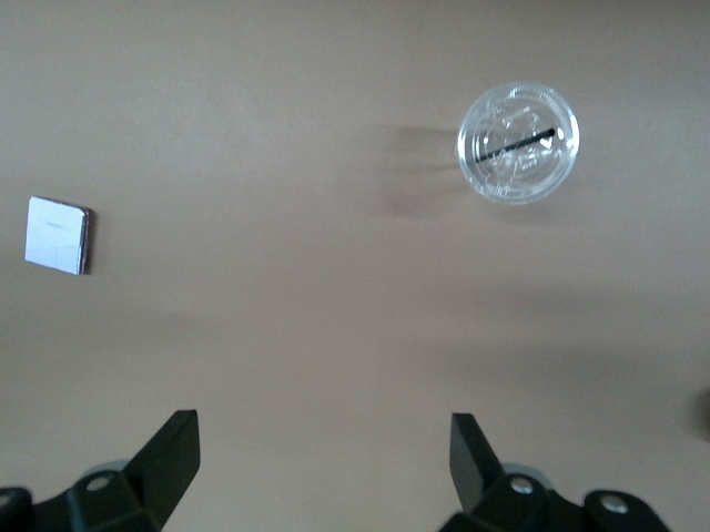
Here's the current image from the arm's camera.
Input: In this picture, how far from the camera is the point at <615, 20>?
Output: 45.6 cm
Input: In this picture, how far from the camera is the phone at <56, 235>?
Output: 54.3 cm
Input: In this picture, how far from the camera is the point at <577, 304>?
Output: 51.0 cm
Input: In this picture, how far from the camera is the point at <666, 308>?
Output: 50.2 cm
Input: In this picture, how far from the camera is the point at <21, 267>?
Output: 56.7 cm
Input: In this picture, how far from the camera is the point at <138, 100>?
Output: 51.5 cm
